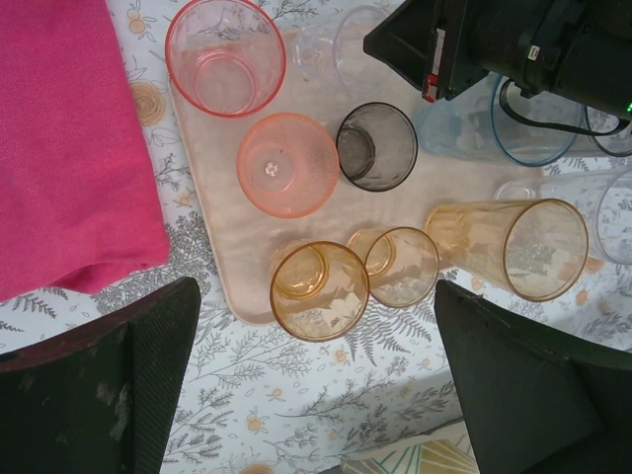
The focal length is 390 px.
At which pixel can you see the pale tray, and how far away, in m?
[248, 259], 0.385 m

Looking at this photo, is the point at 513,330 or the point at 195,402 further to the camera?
the point at 195,402

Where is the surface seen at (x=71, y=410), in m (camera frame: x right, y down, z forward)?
(-0.045, 0.032, 0.072)

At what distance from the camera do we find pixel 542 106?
0.290m

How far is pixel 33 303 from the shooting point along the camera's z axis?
346 mm

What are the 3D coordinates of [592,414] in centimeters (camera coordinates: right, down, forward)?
(4.7, 2.9, 6.4)

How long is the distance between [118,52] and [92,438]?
33.6 cm

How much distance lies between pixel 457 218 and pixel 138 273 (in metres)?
0.307

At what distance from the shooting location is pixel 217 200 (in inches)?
14.58

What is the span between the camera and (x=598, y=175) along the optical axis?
326 millimetres

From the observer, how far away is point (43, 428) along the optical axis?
2.57 inches

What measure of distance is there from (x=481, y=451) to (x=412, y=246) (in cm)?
28.3

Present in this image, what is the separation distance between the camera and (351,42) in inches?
14.99

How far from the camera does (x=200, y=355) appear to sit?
0.390m

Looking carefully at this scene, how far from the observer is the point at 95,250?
0.321 meters

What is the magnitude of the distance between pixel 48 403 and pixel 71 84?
0.318 meters

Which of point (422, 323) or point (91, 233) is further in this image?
point (422, 323)

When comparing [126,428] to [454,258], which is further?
[454,258]
